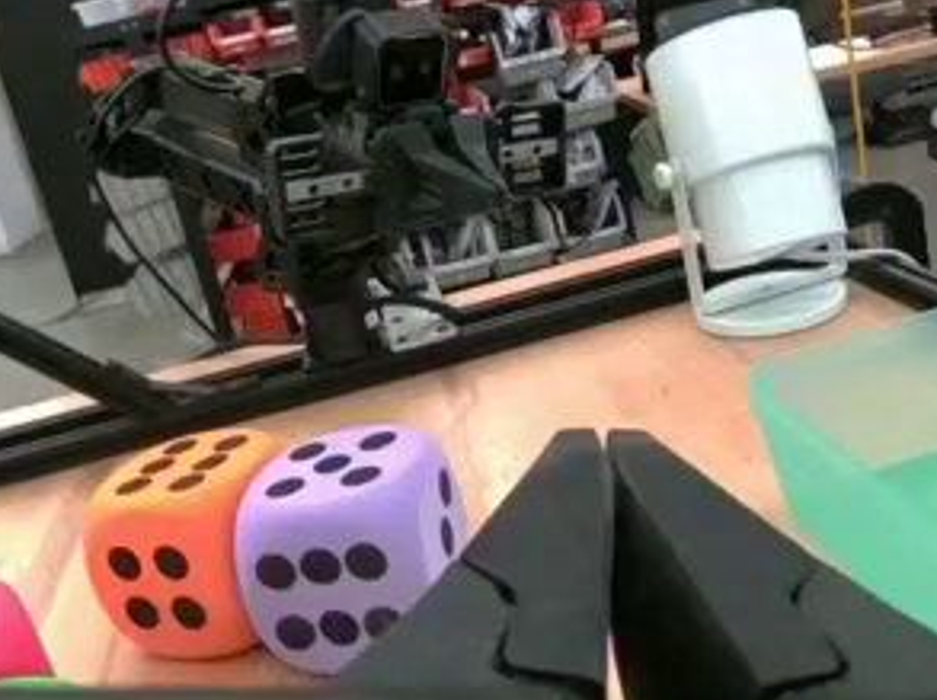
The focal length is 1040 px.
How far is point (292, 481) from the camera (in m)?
0.43
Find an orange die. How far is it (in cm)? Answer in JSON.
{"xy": [161, 516], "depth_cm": 43.7}
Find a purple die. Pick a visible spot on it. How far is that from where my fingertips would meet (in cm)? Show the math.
Where the fingertips would meet: at (596, 475), depth ≈ 10.9 cm
Purple die: at (353, 503), depth ≈ 40.3 cm
Ahead = object depth - fingertip depth = 40.3 - 10.9 = 29.4 cm
Right of the fingertips ≈ -6.6 cm
Down from the fingertips ≈ 6.1 cm
Distance = √(ahead² + right² + down²) = √(29.4² + (-6.6)² + 6.1²) = 30.7 cm
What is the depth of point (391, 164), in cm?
57.1
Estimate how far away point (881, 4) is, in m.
2.70
